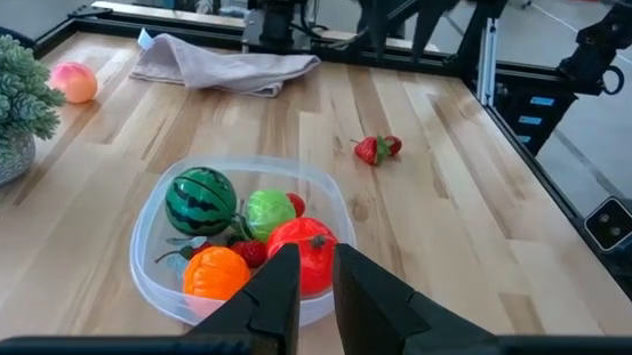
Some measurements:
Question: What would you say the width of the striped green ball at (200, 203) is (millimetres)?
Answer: About 59 millimetres across.

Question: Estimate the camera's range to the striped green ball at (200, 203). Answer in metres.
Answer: The striped green ball at (200, 203) sits about 0.305 metres away.

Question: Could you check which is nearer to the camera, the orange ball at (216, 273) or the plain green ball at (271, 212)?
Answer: The orange ball is closer.

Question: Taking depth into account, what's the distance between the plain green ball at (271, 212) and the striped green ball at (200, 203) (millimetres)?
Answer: About 59 millimetres, straight-line.

